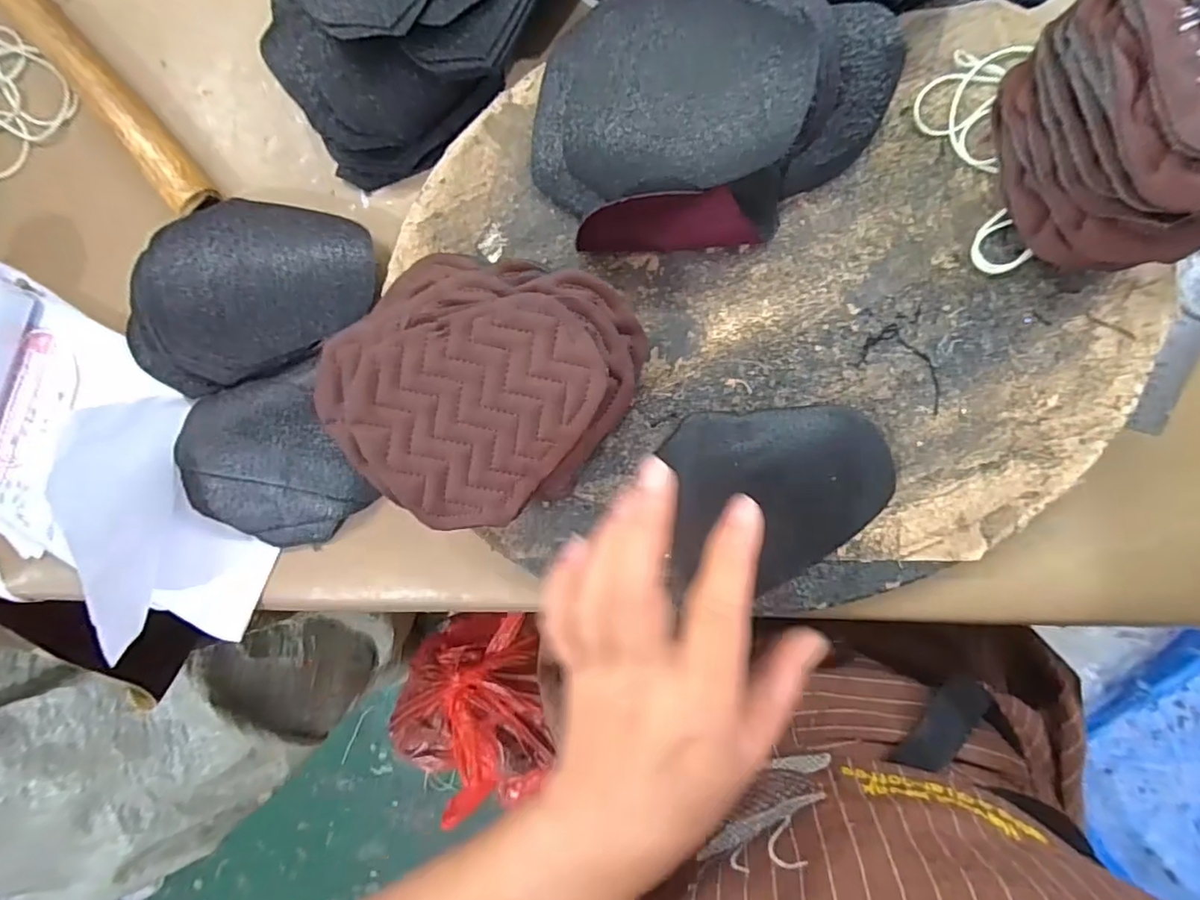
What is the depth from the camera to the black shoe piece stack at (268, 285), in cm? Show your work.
Edges: (130, 295), (378, 295)
Actual size across the view ≈ 13.1 cm
Size in pixels = 378 - 130 = 248 px
Focal length ≈ 550 px
Distance from the camera = focal length · actual size / size in pixels = 550 · 13.1 / 248 = 29.1 cm
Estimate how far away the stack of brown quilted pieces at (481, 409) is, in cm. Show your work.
Edges: (314, 391), (636, 391)
Actual size across the view ≈ 14.6 cm
Size in pixels = 636 - 314 = 322 px
Distance from the camera = focal length · actual size / size in pixels = 550 · 14.6 / 322 = 24.9 cm
